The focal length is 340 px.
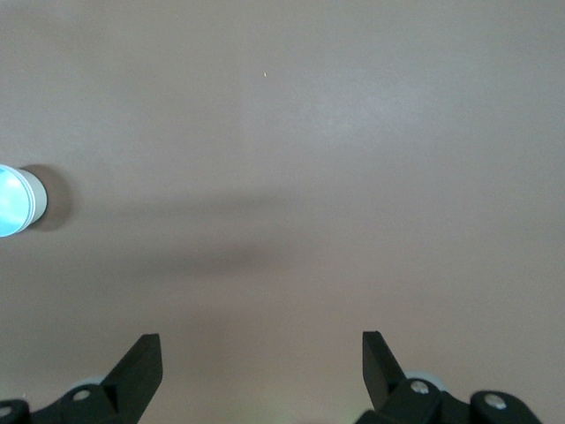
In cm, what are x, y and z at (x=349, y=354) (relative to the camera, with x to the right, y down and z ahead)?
(12.0, 26.4, 63.5)

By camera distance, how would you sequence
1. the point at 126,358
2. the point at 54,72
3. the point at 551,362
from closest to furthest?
the point at 126,358 → the point at 54,72 → the point at 551,362

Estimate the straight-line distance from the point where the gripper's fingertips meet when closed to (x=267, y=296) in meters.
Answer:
0.470

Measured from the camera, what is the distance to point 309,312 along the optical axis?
0.625 meters

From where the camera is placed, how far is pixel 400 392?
4.03 inches

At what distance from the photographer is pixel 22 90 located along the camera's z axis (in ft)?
1.905

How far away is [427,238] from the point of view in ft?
1.925

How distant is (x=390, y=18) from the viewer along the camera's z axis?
0.527 metres

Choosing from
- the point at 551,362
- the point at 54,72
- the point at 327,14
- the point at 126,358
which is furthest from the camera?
the point at 551,362

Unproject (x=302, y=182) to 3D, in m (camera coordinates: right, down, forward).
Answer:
(0.030, -0.052, 0.580)

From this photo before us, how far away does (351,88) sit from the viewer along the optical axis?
0.549 metres

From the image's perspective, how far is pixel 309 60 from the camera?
1.787 feet

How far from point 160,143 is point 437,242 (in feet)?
1.661

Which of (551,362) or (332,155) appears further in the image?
(551,362)

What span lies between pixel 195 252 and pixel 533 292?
602 mm

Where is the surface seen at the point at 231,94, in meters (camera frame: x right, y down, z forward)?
(-0.087, -0.197, 0.562)

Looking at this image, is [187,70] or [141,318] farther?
[141,318]

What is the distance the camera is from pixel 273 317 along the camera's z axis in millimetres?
631

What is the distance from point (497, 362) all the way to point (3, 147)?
0.970m

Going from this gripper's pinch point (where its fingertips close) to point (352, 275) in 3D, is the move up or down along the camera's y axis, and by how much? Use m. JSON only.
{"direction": "down", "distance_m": 0.050}

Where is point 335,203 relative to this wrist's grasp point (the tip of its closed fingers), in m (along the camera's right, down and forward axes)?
(0.096, -0.076, 0.420)

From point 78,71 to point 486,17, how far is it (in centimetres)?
66.3

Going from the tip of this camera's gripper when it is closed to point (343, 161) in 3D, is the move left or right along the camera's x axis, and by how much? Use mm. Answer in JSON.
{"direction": "right", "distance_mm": 109}

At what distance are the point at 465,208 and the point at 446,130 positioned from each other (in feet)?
0.442

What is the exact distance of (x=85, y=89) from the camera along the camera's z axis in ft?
1.886

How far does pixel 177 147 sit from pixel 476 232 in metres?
0.531
